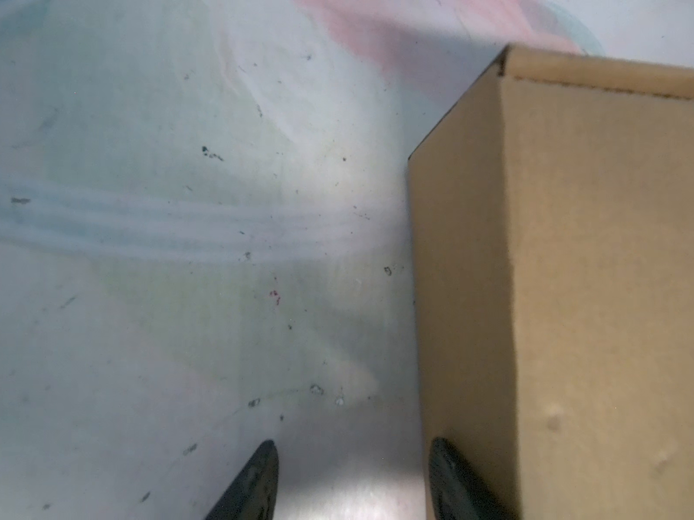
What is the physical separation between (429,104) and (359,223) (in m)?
0.059

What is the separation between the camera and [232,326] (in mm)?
99

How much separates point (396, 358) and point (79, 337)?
0.104 m

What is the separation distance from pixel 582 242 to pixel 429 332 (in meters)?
0.050

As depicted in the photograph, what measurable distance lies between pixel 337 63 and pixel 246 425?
0.424ft

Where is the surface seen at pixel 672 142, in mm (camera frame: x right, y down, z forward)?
(87, -29, 80)

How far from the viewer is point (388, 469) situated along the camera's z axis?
104 millimetres

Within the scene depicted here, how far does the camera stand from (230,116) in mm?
108

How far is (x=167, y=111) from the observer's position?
0.104 meters

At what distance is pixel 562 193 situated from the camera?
0.239 ft

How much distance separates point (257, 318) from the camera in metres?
0.101

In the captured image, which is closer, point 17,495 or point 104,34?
point 17,495

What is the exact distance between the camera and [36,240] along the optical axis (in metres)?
0.090

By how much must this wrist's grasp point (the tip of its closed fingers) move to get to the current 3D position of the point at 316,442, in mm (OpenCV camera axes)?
(-11, 2, 10)

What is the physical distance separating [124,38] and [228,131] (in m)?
0.041

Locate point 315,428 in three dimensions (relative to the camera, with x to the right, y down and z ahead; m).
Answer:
(-0.011, 0.056, 0.100)

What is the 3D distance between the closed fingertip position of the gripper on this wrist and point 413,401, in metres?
0.033

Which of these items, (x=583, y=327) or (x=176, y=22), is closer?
(x=583, y=327)

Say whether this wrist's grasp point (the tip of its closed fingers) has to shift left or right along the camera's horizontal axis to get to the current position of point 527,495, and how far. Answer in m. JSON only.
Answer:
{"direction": "right", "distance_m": 0.040}

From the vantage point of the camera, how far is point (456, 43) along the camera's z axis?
0.135 meters

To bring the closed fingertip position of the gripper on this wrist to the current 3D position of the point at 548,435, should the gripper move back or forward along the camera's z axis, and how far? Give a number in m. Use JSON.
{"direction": "back", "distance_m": 0.027}

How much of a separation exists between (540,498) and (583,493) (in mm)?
12

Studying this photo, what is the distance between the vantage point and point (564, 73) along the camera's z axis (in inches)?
3.05

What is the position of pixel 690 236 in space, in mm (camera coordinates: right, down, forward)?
(92, -6, 77)

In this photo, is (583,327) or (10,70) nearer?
(583,327)
